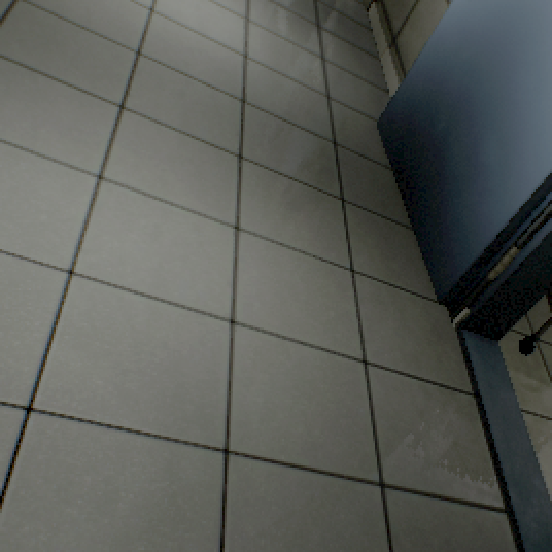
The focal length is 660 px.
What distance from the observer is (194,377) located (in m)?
1.95

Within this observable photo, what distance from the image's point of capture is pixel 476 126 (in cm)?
284

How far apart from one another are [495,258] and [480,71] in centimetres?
91

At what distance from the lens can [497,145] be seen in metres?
2.67

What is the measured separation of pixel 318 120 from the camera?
356 centimetres

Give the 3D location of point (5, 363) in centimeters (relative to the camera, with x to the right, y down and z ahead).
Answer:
(-66, 23, 173)

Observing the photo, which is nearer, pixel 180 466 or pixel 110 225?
pixel 180 466

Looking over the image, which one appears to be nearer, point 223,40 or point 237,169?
point 237,169

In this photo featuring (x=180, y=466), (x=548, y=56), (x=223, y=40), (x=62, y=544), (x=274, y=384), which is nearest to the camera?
(x=62, y=544)

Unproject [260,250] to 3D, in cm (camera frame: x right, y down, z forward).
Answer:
(-4, -9, 253)

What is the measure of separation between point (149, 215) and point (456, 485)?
4.57ft

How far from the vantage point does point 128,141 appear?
2.65 meters

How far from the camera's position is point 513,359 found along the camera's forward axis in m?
2.76

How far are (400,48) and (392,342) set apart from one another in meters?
2.70

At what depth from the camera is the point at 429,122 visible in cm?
324

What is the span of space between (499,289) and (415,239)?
647mm

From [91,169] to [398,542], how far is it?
5.28 ft

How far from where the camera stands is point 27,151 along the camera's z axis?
7.73 ft

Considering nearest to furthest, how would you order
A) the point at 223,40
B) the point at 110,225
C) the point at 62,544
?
the point at 62,544, the point at 110,225, the point at 223,40

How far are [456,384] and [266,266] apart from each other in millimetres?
853

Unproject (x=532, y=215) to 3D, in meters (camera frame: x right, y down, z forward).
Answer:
(0.99, -0.23, 2.44)

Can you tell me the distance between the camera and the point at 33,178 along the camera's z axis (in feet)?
7.46

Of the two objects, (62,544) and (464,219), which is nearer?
(62,544)
